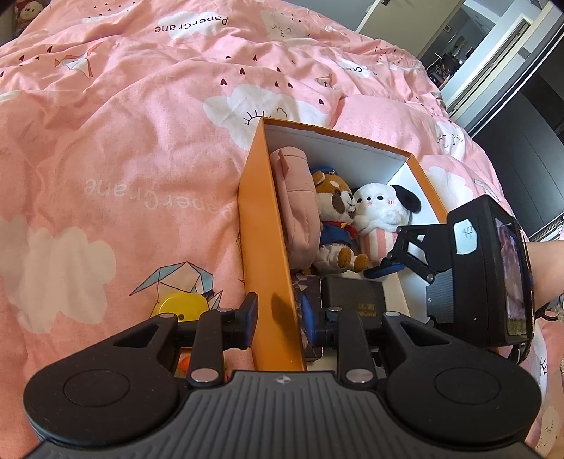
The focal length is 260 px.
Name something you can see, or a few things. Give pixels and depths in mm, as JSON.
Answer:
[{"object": "orange cardboard box", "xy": [262, 226], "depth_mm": 213}, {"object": "pink duvet", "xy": [140, 148], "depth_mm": 264}]

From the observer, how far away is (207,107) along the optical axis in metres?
0.329

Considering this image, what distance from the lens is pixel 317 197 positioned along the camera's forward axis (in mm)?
281

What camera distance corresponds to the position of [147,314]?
0.211 metres

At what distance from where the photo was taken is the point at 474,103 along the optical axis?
4.795ft

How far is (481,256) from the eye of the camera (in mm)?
121

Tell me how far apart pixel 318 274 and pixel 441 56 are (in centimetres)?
498.1

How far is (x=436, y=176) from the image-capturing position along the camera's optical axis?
1.275ft

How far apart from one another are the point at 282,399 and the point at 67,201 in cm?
27.6

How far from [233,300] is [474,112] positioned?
7.264 ft

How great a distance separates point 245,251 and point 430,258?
0.597 ft

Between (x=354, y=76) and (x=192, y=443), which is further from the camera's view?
(x=354, y=76)

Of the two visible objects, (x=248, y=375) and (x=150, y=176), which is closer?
(x=248, y=375)

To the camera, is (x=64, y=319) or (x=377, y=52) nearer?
(x=64, y=319)

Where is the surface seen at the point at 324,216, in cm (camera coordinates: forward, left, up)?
(28.2, -4.5, 2.1)

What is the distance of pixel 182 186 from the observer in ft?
0.901

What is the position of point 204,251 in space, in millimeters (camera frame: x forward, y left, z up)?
(262, 80, -15)

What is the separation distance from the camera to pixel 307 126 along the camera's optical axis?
264 mm
